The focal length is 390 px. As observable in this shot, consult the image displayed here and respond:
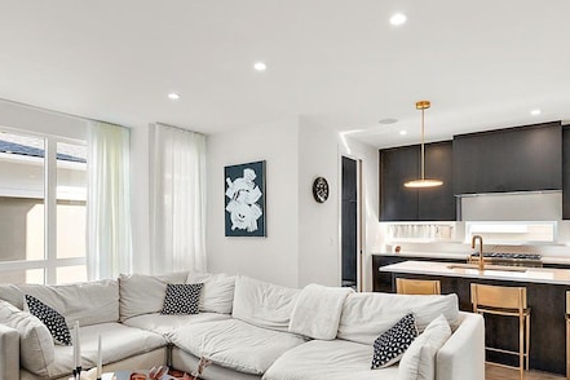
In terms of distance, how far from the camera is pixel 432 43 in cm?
290

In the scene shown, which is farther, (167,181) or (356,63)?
(167,181)

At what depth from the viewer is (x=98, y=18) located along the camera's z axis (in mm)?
2600

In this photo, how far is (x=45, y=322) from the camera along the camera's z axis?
10.2 ft

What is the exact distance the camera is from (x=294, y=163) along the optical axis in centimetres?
476

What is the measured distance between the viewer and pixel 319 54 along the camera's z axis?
10.2ft

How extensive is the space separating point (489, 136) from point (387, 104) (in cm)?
211

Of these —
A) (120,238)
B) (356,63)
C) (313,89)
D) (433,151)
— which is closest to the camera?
(356,63)

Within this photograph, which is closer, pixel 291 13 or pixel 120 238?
pixel 291 13

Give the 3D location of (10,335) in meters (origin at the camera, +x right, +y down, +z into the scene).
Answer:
(-1.81, 0.97, 2.58)

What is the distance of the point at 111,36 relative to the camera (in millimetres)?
2836

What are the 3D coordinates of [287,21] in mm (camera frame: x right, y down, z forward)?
(21, -1070, 2617)

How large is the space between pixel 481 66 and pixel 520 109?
5.30ft

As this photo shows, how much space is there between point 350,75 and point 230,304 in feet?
8.35

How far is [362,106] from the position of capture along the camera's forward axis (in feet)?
14.5

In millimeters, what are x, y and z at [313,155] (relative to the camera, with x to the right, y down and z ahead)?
(367, -422, 5040)

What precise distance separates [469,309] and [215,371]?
8.34 feet

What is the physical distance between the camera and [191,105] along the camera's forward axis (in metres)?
4.39

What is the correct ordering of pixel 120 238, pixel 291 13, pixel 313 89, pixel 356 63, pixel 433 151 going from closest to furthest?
pixel 291 13
pixel 356 63
pixel 313 89
pixel 120 238
pixel 433 151

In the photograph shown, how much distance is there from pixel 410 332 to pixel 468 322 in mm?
456

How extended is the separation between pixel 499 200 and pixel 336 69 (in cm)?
367

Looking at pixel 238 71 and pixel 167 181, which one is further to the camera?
pixel 167 181

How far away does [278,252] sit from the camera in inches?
190
